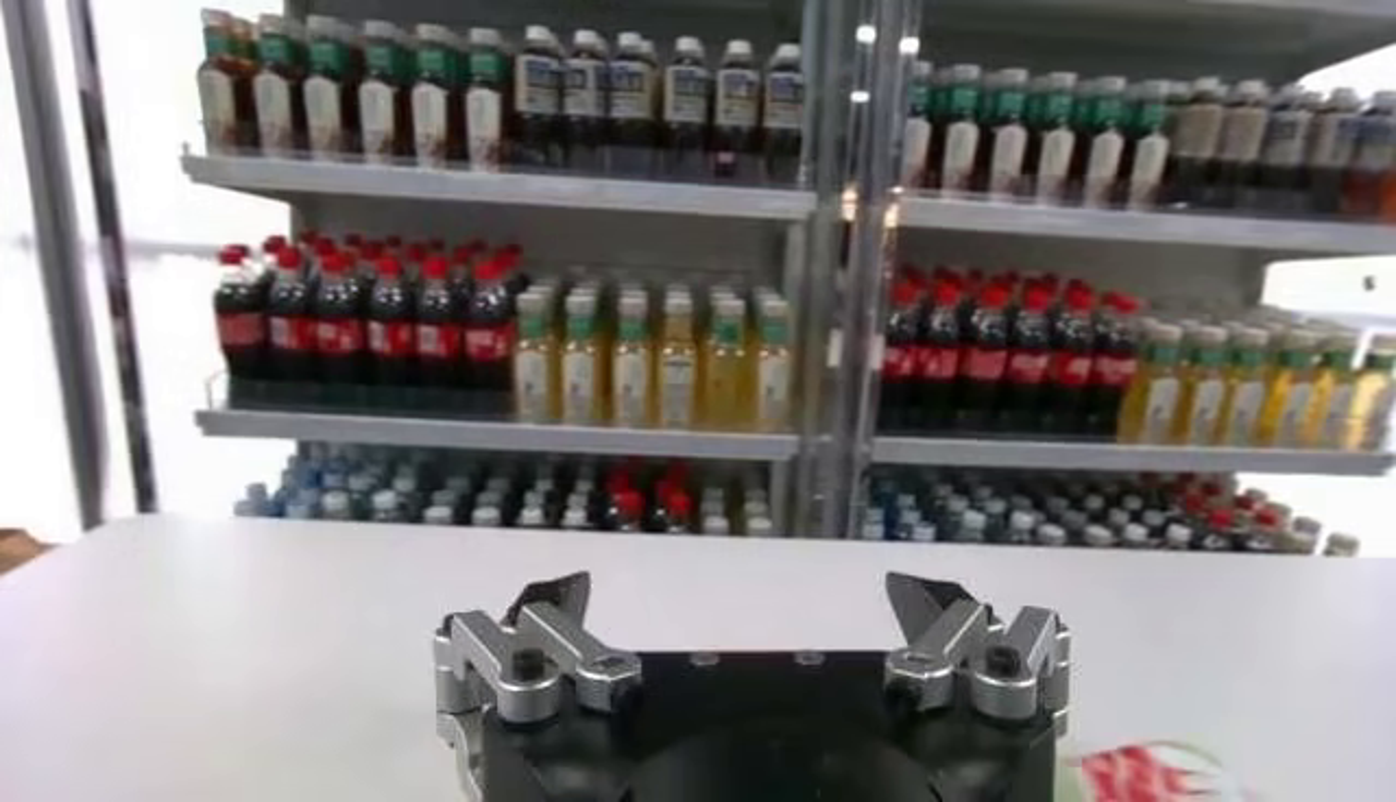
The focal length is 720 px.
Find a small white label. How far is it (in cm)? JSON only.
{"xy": [1161, 404], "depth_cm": 114.1}
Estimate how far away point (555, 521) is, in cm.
115.0
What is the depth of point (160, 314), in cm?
167.4
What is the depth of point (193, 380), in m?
1.698
